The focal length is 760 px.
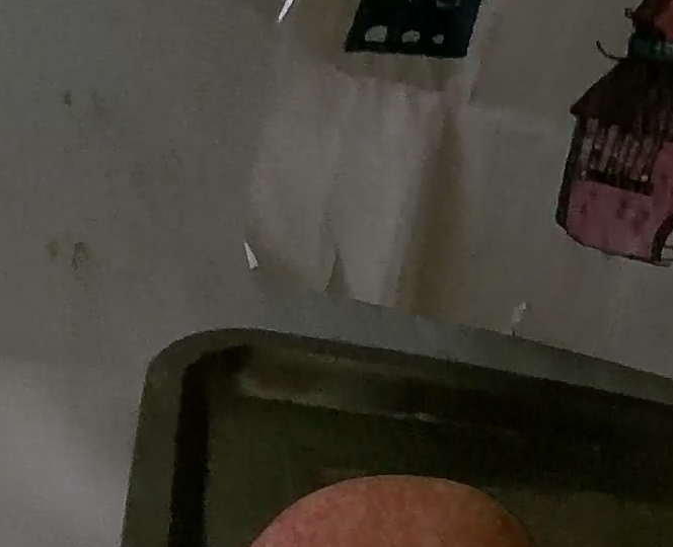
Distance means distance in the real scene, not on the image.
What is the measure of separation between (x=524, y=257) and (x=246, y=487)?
0.119 meters

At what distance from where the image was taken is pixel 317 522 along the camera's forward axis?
12.7 centimetres

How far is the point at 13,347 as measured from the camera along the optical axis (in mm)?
247

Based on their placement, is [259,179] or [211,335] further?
[211,335]

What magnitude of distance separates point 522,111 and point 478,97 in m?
0.015

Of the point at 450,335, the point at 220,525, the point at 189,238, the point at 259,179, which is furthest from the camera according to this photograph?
the point at 450,335

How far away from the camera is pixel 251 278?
255 millimetres

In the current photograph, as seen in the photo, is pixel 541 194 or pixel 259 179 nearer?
pixel 259 179

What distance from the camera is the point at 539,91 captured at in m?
0.236

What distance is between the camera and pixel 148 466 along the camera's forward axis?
0.191 m

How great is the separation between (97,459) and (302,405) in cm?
7.5

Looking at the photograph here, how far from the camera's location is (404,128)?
0.233 metres

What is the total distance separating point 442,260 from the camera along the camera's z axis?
24.4 centimetres

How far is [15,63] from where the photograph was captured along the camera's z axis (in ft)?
0.701

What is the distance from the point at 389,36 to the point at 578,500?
0.170m

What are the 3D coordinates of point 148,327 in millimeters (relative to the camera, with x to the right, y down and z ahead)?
(-65, 17, 257)

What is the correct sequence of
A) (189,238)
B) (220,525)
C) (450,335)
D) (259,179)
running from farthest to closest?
(450,335)
(189,238)
(259,179)
(220,525)

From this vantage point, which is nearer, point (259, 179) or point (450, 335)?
point (259, 179)

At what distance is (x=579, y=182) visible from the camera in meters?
0.248

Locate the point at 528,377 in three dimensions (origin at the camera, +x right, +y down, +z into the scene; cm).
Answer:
(7.2, 3.8, 27.9)

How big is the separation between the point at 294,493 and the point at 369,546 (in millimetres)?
102

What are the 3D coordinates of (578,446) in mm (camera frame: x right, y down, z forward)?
(93, 65, 278)

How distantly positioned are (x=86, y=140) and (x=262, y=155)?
0.183 feet
